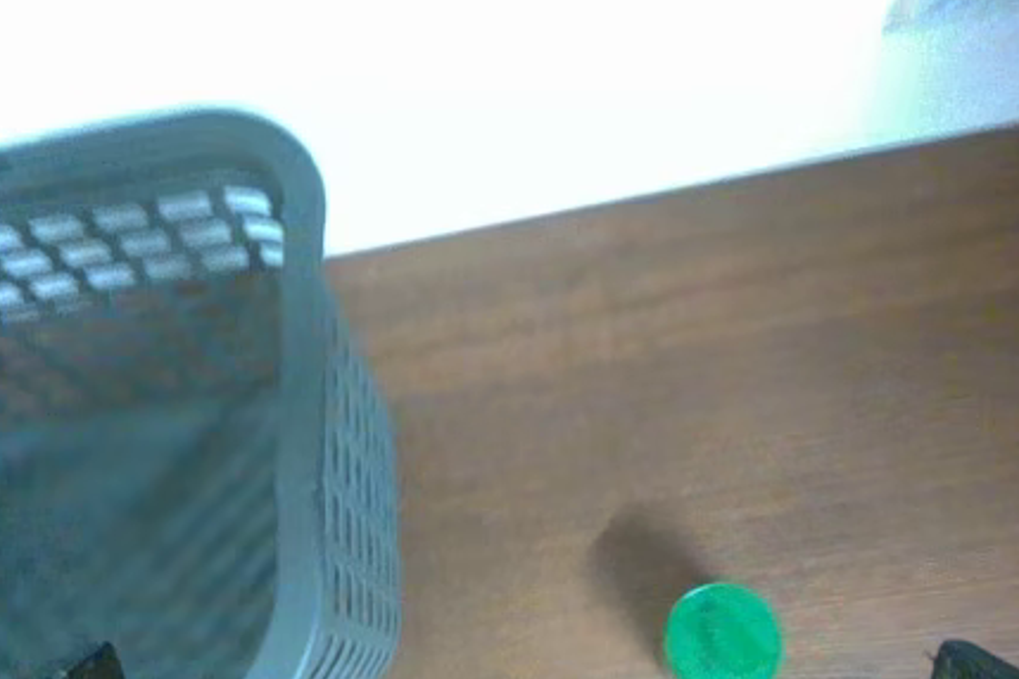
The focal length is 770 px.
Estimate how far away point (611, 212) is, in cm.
65.4
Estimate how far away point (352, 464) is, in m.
0.410
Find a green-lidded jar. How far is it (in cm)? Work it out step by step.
Pixel: (720, 625)
Opposite edges: (666, 642), (780, 642)
Size in pixels = 780 - 666 = 114 px
True size: about 6.3 cm
Depth = focal length * true size / size in pixels = 770 * 6.3 / 114 = 42.6 cm
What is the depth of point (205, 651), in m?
0.526
